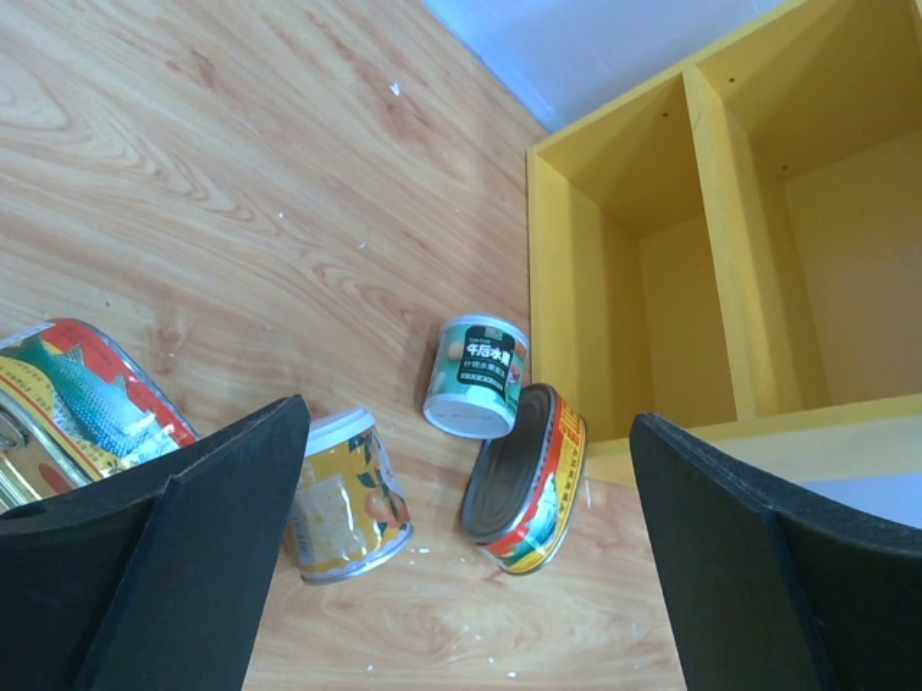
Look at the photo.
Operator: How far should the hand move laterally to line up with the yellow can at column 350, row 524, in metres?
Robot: left: 0.059
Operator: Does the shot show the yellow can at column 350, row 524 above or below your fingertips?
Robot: below
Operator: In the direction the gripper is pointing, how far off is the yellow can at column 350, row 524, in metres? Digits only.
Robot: 0.029
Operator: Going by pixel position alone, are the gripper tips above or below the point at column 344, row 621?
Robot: above
